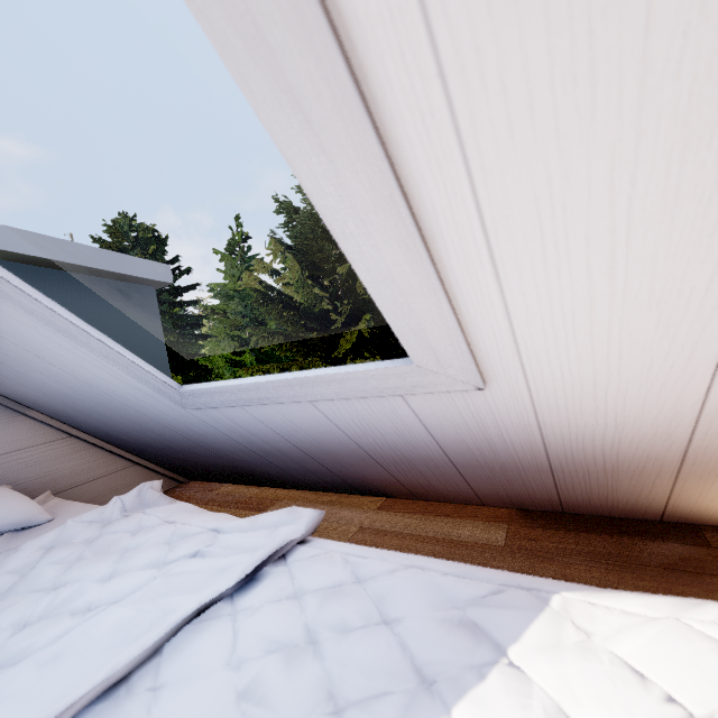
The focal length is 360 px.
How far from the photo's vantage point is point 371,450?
1024 millimetres

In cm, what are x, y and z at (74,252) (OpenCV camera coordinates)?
(-125, -46, 157)

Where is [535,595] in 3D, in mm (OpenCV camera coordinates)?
(242, 323, 491)

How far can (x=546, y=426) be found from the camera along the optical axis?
2.33ft

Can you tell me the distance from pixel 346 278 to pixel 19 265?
19.0 ft

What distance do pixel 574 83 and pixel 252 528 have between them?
0.87 m

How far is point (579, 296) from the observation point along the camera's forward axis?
44 cm

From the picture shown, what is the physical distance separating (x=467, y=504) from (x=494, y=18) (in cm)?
129

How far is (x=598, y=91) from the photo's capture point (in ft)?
0.91

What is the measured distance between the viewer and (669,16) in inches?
9.4

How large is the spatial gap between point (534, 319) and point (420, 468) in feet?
2.27

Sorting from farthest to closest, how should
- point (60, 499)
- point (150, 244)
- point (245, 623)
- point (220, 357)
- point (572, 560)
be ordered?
point (150, 244) > point (220, 357) > point (60, 499) > point (572, 560) > point (245, 623)

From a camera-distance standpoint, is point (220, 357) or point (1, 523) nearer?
point (1, 523)

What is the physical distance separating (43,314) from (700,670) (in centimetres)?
114

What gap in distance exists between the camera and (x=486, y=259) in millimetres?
424

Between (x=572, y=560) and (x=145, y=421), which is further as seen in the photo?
(x=145, y=421)

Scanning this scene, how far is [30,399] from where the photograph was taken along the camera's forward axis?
4.44 feet

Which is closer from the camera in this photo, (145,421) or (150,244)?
(145,421)

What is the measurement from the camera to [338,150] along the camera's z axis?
0.34m

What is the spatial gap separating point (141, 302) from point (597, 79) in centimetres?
213

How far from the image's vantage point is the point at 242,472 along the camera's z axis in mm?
1598

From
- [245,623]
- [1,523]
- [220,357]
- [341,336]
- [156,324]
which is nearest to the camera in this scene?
[245,623]

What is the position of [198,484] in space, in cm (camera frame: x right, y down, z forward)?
(-87, 68, 194)
